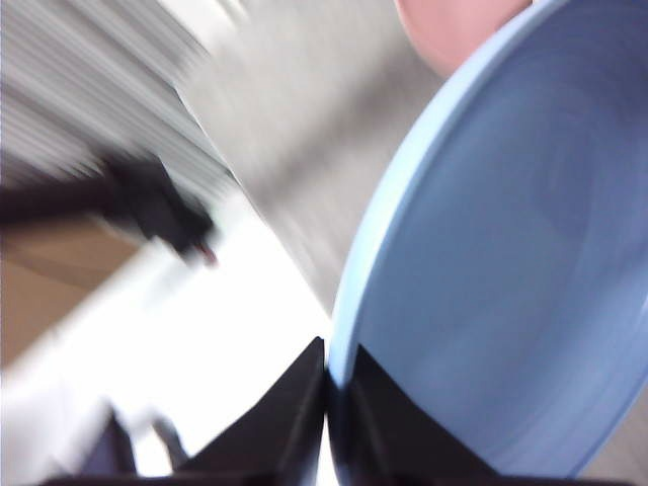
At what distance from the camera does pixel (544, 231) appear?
0.16 meters.
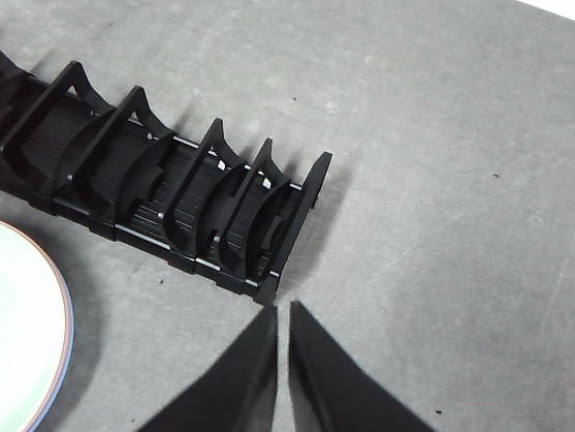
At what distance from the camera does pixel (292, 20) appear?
0.56 meters.
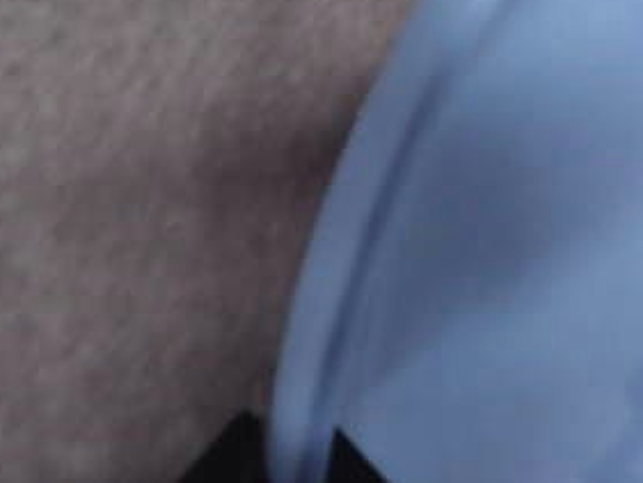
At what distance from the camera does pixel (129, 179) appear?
0.16 meters.
